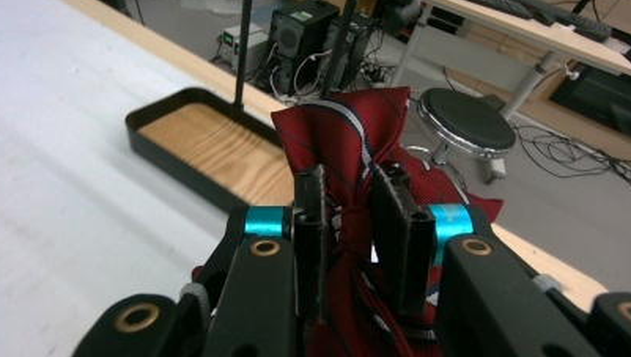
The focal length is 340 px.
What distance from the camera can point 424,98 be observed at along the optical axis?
108.6 cm

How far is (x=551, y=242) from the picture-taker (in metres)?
1.444

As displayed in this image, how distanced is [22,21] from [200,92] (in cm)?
27.2

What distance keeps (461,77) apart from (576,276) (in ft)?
7.514

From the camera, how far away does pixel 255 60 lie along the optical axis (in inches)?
65.55

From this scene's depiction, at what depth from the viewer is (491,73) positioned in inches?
66.74

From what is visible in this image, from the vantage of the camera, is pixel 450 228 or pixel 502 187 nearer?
pixel 450 228

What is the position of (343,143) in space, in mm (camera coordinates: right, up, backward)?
(10, 12, -116)

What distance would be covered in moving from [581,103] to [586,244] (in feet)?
3.698

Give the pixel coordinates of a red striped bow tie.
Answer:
(350, 140)

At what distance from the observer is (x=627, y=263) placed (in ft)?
4.837

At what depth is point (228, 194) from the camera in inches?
10.82

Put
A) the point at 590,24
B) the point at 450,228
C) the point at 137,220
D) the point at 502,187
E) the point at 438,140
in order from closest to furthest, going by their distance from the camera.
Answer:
the point at 450,228 < the point at 137,220 < the point at 590,24 < the point at 502,187 < the point at 438,140

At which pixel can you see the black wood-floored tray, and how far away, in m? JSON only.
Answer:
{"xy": [208, 153], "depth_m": 0.327}

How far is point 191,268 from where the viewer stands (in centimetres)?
25.1

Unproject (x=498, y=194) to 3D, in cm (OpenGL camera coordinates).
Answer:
(84.9, -7.3, -159.2)

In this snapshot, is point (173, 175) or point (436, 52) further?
point (436, 52)

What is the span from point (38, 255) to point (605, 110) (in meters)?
2.786

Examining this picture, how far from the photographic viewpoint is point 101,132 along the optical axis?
0.323 meters
